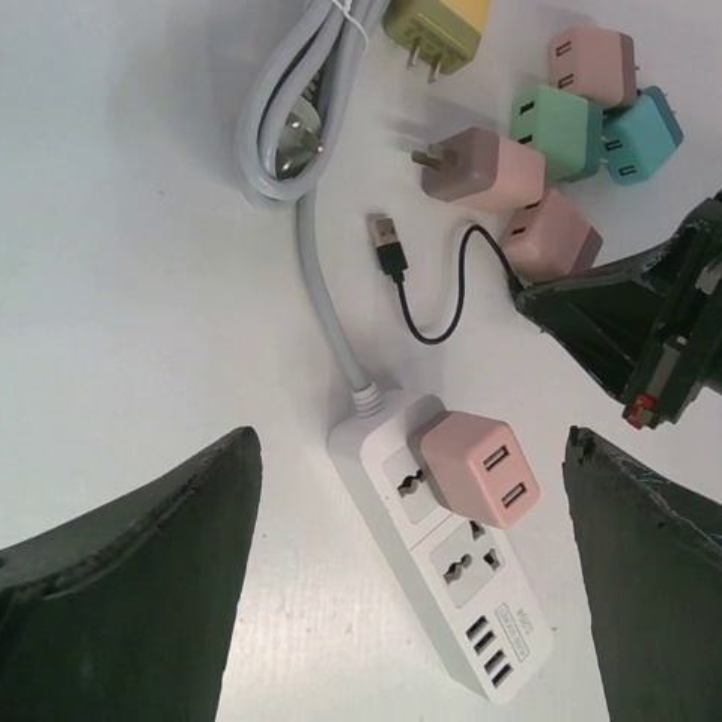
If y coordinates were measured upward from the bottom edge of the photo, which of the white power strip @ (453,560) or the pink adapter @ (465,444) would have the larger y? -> the pink adapter
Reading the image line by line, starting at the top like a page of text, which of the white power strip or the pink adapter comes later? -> the white power strip
